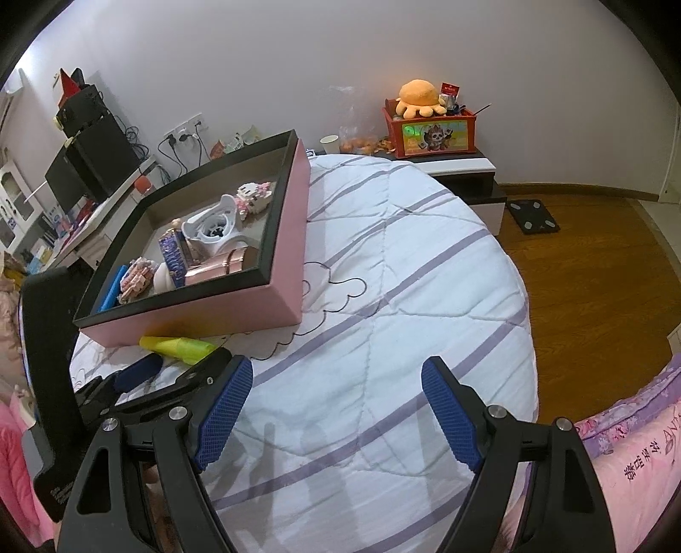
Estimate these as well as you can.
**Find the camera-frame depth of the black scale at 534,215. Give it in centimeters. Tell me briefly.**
104.3 cm from the camera.

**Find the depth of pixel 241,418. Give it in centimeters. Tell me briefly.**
14.7 cm from the camera.

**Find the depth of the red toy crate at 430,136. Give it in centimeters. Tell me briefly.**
78.3 cm from the camera.

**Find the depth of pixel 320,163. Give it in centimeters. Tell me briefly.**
31.3 cm from the camera.

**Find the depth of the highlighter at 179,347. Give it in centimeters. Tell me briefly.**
17.3 cm from the camera.

